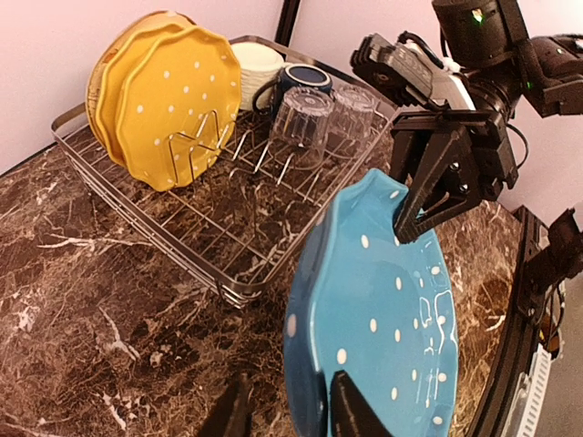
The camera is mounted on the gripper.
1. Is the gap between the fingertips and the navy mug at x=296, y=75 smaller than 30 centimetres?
no
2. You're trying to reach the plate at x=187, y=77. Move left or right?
left
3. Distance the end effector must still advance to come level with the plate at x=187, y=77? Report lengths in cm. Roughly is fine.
~29 centimetres
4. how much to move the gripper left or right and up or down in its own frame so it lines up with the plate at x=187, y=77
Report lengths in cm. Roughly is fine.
11 centimetres left / 10 centimetres up
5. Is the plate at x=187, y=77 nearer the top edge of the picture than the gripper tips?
yes
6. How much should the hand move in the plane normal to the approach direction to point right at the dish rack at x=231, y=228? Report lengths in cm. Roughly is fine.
7 centimetres left / 8 centimetres down
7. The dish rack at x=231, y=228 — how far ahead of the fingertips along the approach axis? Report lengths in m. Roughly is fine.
~0.28 metres
